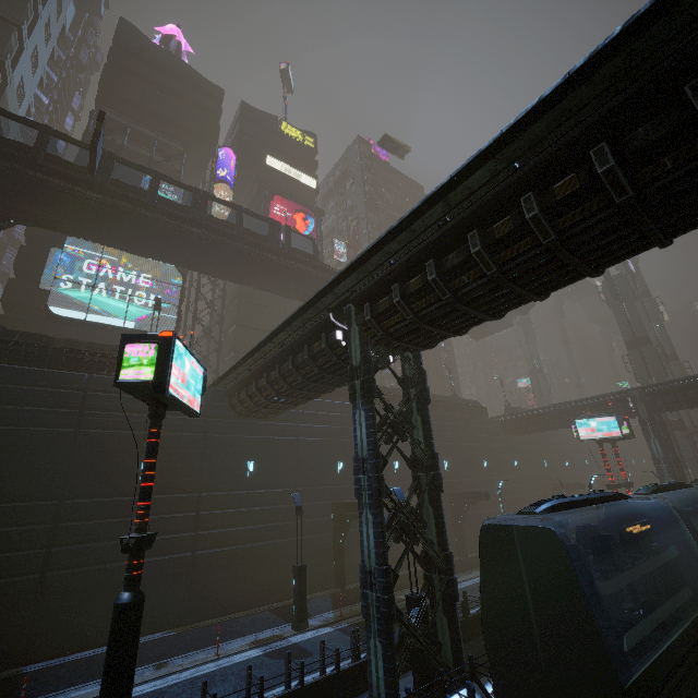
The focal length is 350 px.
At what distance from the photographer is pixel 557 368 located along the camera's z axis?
257ft

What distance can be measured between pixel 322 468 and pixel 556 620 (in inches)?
720

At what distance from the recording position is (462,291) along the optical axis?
9.04m

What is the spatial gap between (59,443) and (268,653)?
42.9 ft

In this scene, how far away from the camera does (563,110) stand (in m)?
6.60

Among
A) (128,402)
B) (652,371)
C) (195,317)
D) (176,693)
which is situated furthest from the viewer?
(652,371)

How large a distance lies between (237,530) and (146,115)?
43.8m

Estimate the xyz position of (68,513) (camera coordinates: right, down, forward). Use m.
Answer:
(-12.65, 7.39, 15.72)

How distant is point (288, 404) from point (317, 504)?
8448 mm

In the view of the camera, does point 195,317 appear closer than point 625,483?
No

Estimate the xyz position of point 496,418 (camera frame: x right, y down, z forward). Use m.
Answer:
(16.61, 7.78, 39.22)

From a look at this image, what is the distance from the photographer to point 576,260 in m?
7.62

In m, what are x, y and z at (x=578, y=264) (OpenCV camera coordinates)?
(5.12, -1.88, 7.78)

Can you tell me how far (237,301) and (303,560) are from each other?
25167mm

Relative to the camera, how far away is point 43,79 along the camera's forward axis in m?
47.3

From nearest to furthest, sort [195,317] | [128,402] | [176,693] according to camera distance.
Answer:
[176,693] → [128,402] → [195,317]

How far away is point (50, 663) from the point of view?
13.7 m

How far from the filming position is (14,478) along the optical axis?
15242mm

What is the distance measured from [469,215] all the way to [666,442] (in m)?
32.5

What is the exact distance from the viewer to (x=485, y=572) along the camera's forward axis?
8.49m

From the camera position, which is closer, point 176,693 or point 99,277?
point 176,693

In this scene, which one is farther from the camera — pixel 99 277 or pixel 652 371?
pixel 652 371

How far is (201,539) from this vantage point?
1839 centimetres
